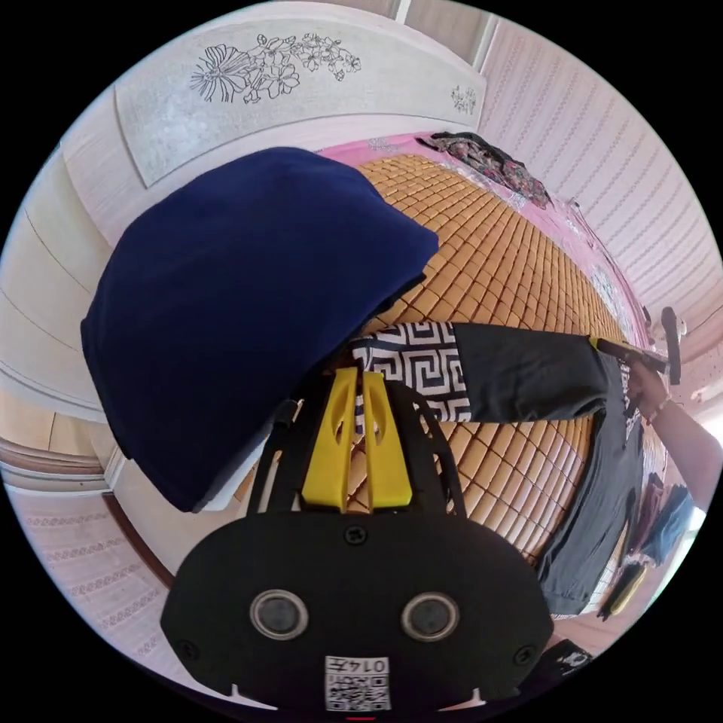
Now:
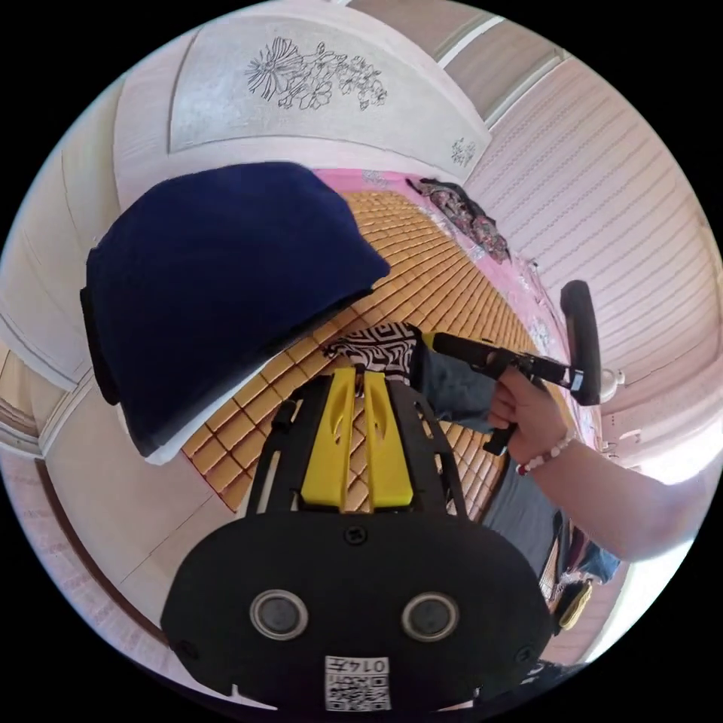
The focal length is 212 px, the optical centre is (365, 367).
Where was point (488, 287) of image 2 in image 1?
[541, 237]
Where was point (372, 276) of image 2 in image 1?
[419, 255]
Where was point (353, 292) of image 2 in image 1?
[403, 284]
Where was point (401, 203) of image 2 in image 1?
[420, 163]
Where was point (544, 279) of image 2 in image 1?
[590, 220]
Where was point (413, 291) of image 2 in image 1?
[465, 259]
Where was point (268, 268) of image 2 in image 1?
[268, 284]
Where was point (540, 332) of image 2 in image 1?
[602, 282]
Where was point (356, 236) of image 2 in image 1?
[383, 206]
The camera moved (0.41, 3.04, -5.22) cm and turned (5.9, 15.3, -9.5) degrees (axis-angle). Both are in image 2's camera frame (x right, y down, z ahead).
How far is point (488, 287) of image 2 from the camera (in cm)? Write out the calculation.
Same point in image 1: (541, 237)
Lens distortion: too large to triangulate
Depth ≈ 58.0 cm
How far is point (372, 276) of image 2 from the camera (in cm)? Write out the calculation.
Same point in image 1: (419, 255)
Lens distortion: too large to triangulate
Depth ≈ 19.1 cm
